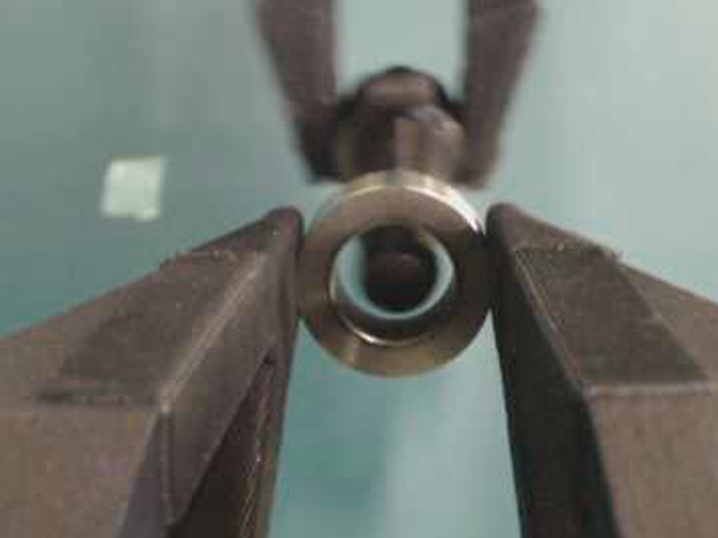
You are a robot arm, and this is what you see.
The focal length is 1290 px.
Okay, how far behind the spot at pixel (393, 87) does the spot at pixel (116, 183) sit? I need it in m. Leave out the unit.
0.120

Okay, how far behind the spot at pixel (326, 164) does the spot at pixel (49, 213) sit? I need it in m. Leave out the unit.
0.103

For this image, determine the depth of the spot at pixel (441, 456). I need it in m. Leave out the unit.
0.271

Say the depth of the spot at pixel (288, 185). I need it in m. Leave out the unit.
0.290

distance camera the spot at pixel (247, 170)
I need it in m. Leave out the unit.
0.290

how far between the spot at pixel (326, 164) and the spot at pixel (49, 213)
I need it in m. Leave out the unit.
0.120

